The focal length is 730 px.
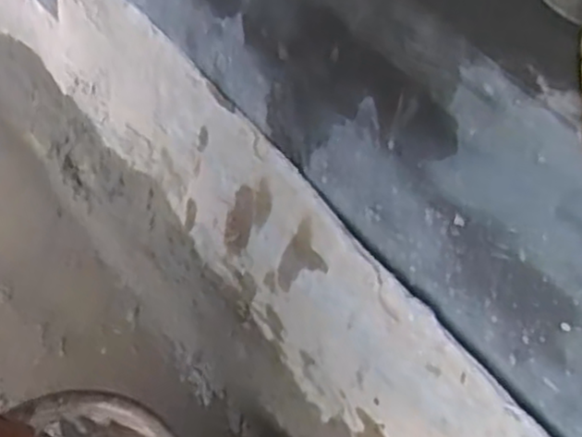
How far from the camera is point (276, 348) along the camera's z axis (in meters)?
1.145

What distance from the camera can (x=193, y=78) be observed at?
38.52 inches

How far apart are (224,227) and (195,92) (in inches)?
8.48

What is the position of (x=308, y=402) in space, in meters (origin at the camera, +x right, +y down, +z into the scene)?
(0.024, 0.264, 1.127)

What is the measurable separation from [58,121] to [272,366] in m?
0.696

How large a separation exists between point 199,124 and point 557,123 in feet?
1.892

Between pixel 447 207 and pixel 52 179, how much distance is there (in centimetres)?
106.1

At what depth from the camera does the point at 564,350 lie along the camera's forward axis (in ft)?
2.319

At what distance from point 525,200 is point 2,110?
1.360m

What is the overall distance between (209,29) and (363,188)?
28.6 centimetres

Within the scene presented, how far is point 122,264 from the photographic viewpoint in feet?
4.898

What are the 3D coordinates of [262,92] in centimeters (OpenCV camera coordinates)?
(-3.4, -15.3, 87.5)

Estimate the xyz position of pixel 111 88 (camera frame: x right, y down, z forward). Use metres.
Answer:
(-0.305, -0.221, 1.217)

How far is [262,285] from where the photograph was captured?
108.7 centimetres

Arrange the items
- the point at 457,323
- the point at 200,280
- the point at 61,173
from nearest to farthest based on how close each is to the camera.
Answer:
1. the point at 457,323
2. the point at 200,280
3. the point at 61,173

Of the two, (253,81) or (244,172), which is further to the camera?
(244,172)

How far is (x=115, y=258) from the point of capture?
1498mm

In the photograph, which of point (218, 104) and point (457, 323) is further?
point (218, 104)

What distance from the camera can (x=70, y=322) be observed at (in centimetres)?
146.5

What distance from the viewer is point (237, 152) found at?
3.189 ft

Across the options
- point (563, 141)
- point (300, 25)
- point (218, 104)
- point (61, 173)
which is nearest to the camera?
point (563, 141)

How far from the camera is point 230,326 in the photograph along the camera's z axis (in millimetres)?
1229

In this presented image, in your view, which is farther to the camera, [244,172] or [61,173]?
[61,173]
